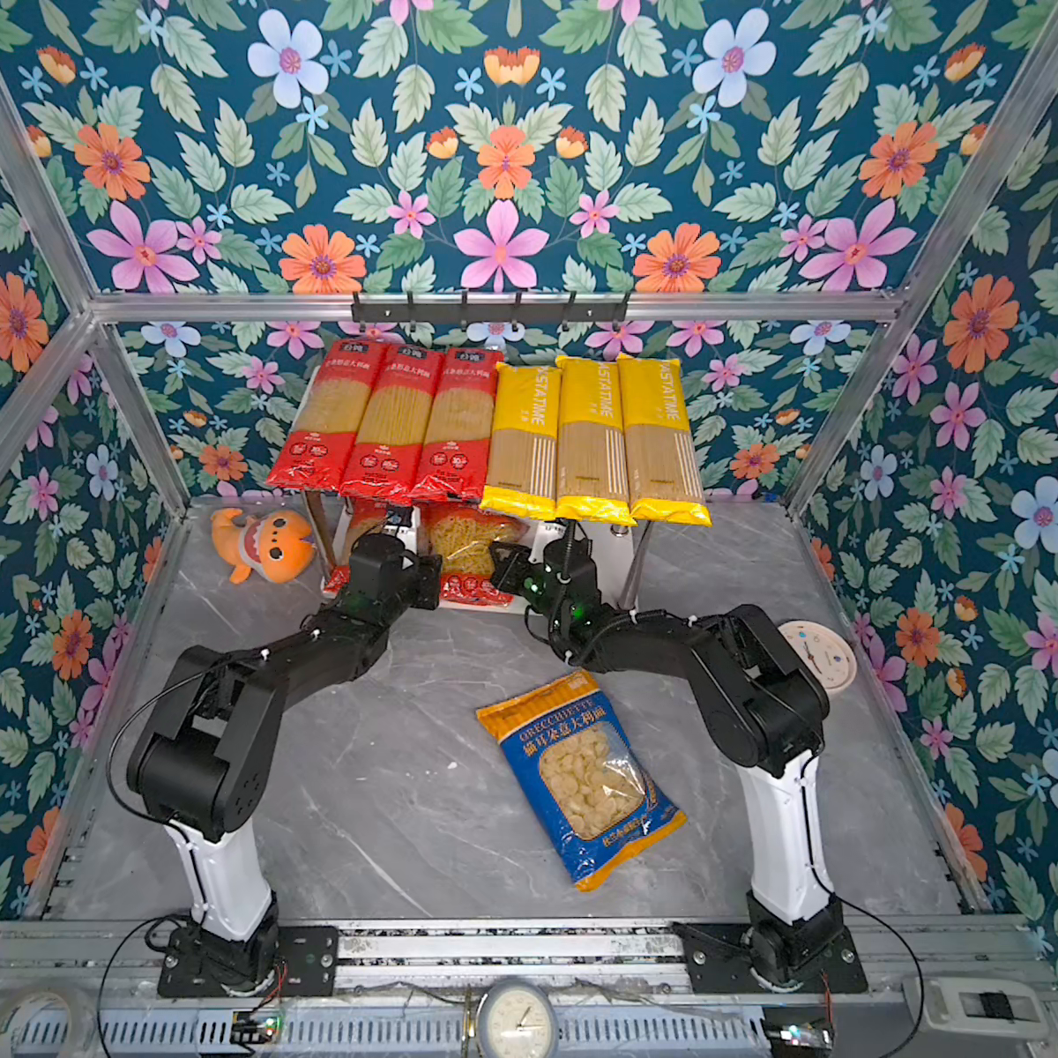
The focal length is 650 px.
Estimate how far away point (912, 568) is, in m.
0.965
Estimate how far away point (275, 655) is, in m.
0.585
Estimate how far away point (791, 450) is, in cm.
118.3
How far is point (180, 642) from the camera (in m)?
1.048
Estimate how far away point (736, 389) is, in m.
1.079
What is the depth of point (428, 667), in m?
1.007
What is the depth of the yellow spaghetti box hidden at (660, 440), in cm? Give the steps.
Actual size: about 8.2 cm
Endpoints: (626, 443), (693, 437)
Size in the image = sqrt((693 - 626)^2 + (443 - 437)^2) = 67 px
Depth = focal length * actual size / size in the image = 650 * 8.2 / 67 = 79.6 cm
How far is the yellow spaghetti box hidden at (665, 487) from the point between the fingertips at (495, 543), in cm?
33.5
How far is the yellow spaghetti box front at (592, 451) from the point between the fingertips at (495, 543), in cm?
27.9
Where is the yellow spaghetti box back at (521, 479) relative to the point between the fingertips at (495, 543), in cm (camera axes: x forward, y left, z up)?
-26.4, -1.4, 6.7
